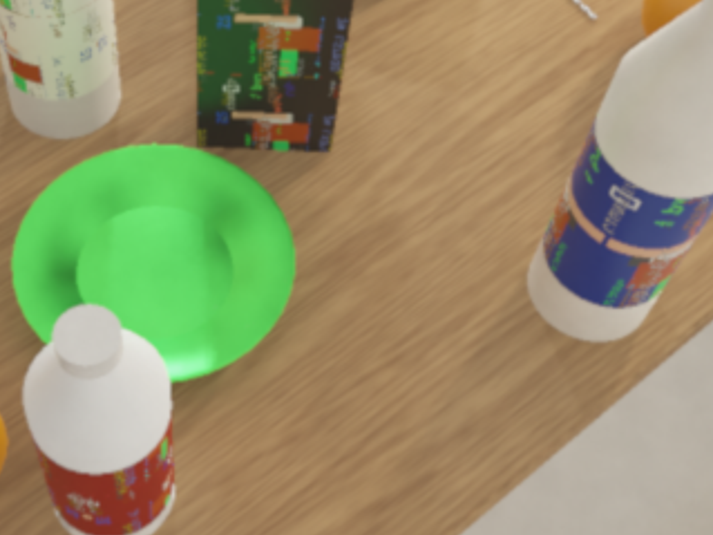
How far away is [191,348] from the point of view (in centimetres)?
68.2

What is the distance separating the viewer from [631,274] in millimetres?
664

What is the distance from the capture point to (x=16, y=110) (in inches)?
30.02

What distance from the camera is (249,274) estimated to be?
71.6 cm

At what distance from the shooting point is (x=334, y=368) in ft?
2.29

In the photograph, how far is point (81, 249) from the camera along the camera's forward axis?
71.7cm

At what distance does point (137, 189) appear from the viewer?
2.429 ft

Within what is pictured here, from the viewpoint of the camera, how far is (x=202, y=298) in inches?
27.88

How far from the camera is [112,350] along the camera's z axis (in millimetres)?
490
